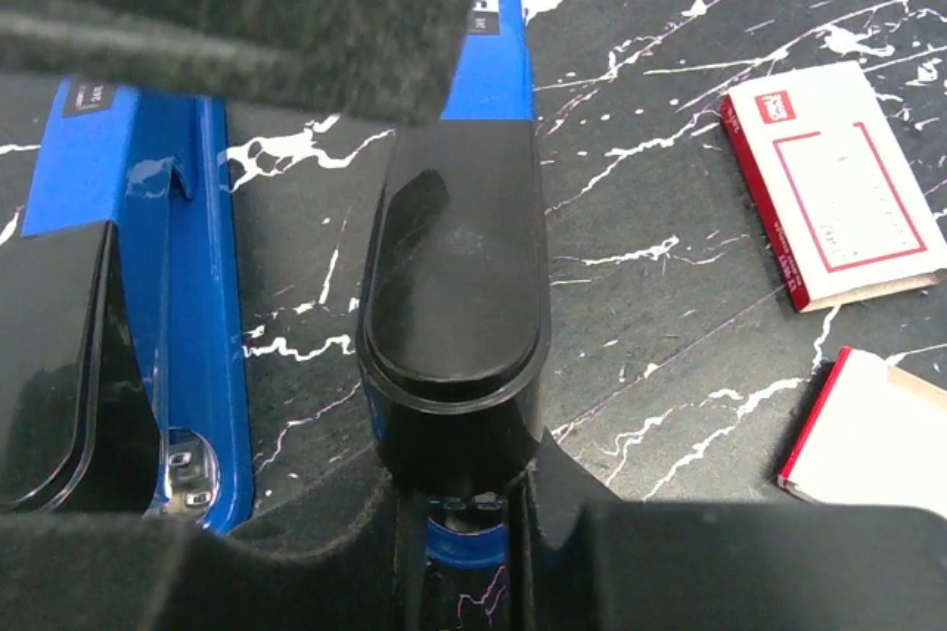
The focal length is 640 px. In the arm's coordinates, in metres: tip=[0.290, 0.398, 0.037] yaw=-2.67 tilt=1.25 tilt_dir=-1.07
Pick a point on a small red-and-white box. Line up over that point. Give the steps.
Small red-and-white box: at (853, 233)
Going straight down, the gripper lands at: (467, 412)
Gap right in the picture ≈ 0.100 m
Gap up in the picture ≈ 0.047 m
Picture right, in the arm's axes = (cos(yaw), sin(yaw)) = (cos(-2.67), sin(-2.67)) = (-0.891, -0.454)
Picture up, in the arm's axes = (-sin(yaw), cos(yaw)) = (0.454, -0.891)
Move = gap right × picture right + gap up × picture up = 0.100 × (-0.891, -0.454) + 0.047 × (0.454, -0.891) = (-0.068, -0.087) m
Target = tip + move = (0.290, 0.398) + (-0.068, -0.087) = (0.222, 0.311) m
Distance to move = √((-0.068)² + (-0.087)²) = 0.110 m
Lined up already (within 0.02 m)? 0.110 ≥ 0.02, so no
